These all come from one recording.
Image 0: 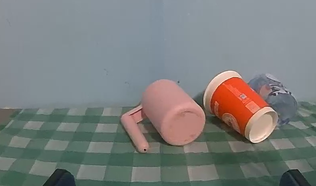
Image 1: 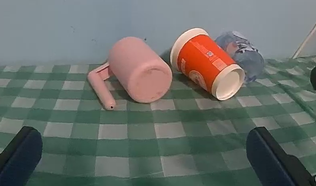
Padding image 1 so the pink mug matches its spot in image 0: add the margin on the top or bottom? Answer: top
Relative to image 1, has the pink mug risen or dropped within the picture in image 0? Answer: dropped
